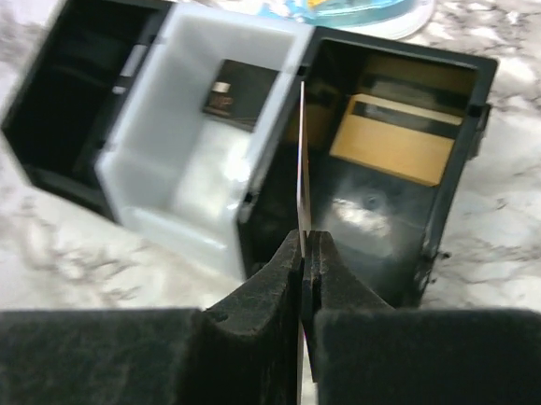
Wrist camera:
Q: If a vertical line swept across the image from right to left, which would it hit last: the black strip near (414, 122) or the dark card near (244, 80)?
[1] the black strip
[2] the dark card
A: 2
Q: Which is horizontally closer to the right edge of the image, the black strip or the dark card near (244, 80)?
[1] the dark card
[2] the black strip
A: 2
